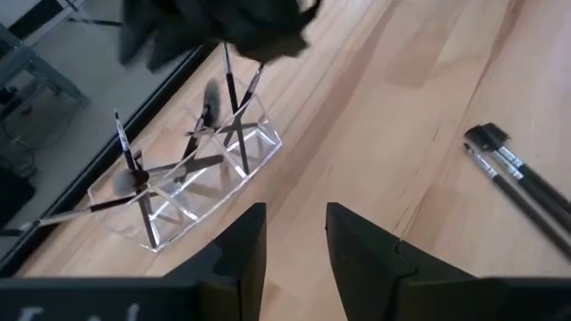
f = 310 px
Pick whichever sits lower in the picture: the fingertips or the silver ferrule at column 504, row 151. the fingertips
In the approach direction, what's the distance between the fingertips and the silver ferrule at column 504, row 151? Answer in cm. about 14.5 centimeters
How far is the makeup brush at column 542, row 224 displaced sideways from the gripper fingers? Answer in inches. right 7.2 inches
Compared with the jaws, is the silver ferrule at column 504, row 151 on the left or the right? right
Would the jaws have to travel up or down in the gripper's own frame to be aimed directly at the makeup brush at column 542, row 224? down
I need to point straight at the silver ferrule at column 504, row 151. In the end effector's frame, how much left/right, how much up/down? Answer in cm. right 18.4 centimeters and down 2.0 centimeters
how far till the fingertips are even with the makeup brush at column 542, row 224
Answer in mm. about 92 millimeters
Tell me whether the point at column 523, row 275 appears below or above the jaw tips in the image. below
